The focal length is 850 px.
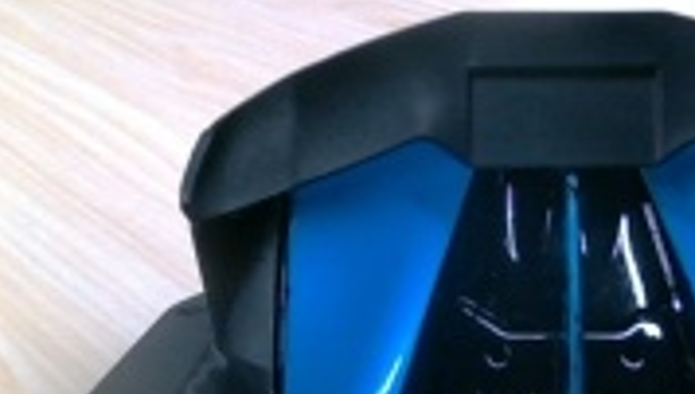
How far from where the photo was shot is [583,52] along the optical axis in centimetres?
7.2

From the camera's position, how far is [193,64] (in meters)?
0.42

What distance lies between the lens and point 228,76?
412mm

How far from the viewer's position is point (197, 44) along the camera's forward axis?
0.43 m

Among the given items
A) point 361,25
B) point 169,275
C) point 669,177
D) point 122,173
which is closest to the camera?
point 669,177

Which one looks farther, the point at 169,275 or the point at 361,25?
the point at 361,25

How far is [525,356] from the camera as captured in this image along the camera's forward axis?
2.91 inches

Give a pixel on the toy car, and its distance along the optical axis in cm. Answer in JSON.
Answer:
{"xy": [572, 349], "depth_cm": 7.3}

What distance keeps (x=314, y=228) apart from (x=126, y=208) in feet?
0.97

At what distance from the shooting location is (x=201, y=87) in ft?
1.34

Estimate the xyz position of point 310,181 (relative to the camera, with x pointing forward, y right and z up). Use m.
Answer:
(0.077, -0.003, 0.001)

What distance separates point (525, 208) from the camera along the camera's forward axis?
2.93 inches

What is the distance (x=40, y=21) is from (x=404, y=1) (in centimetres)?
19.3

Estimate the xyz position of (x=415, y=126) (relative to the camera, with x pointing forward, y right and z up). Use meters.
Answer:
(0.075, 0.006, 0.006)

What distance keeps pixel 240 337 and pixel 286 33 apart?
36.0 centimetres

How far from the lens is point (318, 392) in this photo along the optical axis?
76mm

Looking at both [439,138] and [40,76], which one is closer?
[439,138]
